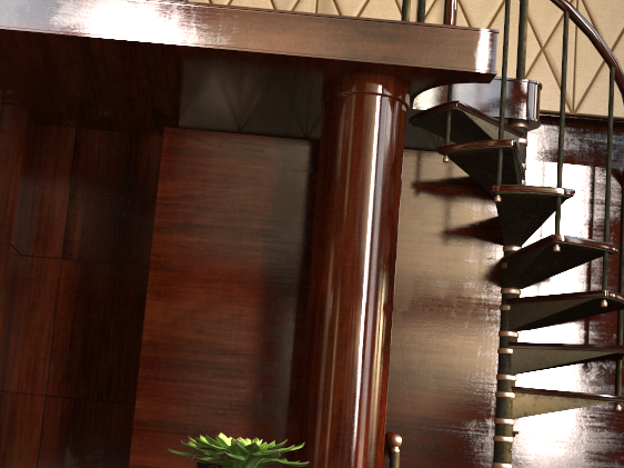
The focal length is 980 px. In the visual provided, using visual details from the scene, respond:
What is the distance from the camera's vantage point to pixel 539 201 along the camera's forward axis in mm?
3631

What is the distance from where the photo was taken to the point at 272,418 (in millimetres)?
3707

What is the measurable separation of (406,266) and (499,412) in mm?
657

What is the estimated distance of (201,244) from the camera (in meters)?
3.82

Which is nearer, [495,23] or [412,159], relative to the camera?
[412,159]

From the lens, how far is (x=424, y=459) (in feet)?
12.3

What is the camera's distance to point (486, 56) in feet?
11.7

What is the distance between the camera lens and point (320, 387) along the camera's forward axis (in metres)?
3.40

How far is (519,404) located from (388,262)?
799 millimetres

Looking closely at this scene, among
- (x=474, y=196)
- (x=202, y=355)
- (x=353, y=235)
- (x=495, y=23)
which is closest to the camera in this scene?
(x=353, y=235)

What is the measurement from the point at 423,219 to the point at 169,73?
114 centimetres

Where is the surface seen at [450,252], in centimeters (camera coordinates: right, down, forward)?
(53, 8, 392)

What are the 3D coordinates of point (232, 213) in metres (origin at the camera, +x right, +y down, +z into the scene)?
(-0.31, -0.08, 3.86)

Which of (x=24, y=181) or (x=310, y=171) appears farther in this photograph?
(x=24, y=181)

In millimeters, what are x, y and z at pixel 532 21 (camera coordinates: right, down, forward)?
(1012, -978, 4777)

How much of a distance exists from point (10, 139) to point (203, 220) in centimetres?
98

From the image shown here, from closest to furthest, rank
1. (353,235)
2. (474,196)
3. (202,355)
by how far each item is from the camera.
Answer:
(353,235) < (202,355) < (474,196)

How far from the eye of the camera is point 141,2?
3483 mm

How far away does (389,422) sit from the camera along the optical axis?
3.75 m

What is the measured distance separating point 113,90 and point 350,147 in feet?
3.40

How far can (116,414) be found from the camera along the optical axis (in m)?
4.18

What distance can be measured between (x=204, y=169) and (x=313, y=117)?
53cm

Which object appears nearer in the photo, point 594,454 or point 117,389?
point 594,454
